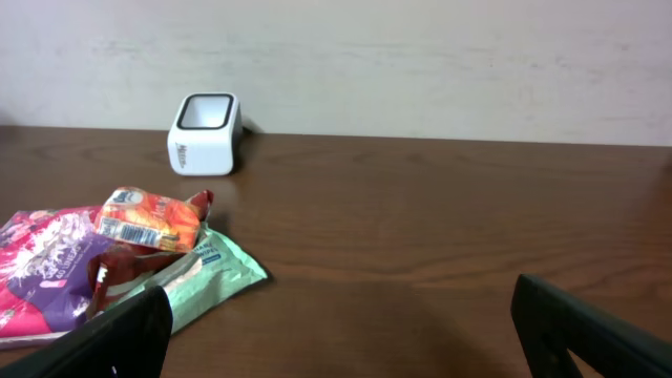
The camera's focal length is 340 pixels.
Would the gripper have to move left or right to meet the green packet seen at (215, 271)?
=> left
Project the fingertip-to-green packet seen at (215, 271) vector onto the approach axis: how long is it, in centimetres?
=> 15.0
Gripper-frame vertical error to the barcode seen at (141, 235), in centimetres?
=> 7.0 down
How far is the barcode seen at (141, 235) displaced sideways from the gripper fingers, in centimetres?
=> 14.7 left
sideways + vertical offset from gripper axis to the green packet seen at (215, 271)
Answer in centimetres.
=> 9.6 left / 10.5 down
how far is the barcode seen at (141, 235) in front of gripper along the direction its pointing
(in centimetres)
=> 14.7
